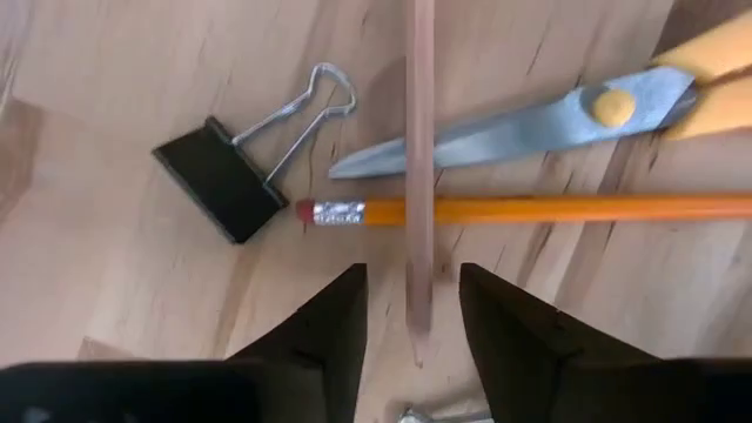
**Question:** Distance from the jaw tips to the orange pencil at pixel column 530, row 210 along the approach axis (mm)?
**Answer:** 5 mm

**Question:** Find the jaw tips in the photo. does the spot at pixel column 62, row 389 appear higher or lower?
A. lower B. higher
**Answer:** A. lower

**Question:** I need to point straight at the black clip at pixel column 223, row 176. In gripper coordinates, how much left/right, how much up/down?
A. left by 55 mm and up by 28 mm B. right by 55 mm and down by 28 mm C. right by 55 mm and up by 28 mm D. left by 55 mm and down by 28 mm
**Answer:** A. left by 55 mm and up by 28 mm

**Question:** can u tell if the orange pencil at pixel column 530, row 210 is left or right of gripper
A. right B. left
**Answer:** A. right

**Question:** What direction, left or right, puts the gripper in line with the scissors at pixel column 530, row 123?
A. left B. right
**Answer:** B. right

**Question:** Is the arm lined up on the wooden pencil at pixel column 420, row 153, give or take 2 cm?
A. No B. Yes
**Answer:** A. No

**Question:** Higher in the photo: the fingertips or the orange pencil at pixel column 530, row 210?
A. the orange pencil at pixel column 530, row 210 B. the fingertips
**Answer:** A. the orange pencil at pixel column 530, row 210

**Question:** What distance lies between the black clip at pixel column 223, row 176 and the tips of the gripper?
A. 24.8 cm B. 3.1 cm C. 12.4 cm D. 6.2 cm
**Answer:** D. 6.2 cm

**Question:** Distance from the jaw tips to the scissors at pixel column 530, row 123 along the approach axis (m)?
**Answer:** 0.013 m

